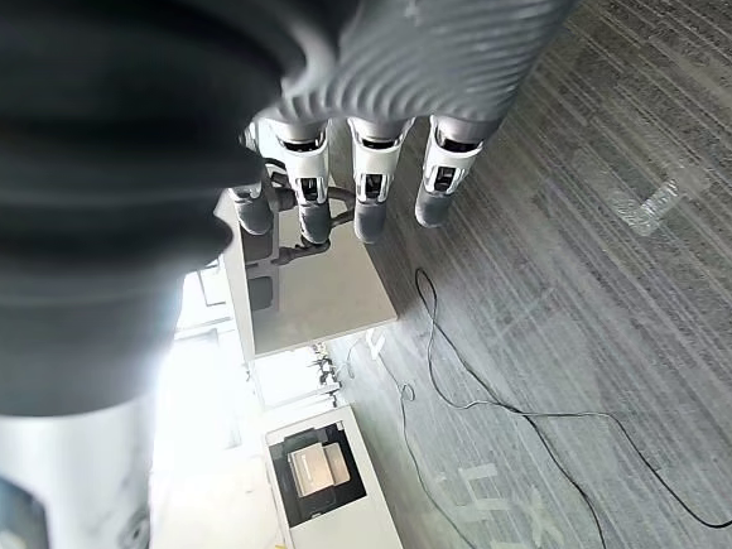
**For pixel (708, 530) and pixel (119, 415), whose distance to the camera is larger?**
pixel (708, 530)

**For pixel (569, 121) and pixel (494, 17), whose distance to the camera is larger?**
pixel (569, 121)

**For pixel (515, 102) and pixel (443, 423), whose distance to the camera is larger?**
pixel (443, 423)

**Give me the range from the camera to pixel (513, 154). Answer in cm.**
96.1

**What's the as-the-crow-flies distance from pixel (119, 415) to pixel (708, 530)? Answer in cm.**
102.0

